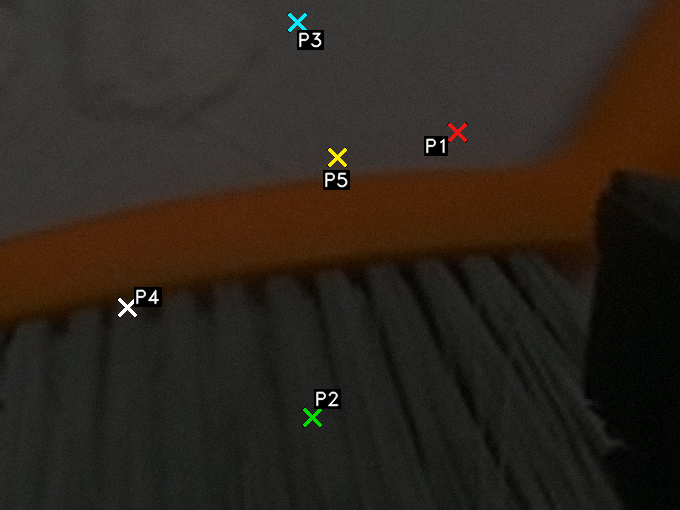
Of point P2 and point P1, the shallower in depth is point P2.
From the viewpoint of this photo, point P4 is 17.6 cm away.
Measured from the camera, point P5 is 20.3 cm away.
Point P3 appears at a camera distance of 21.4 cm.
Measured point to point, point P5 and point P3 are 3.1 cm apart.
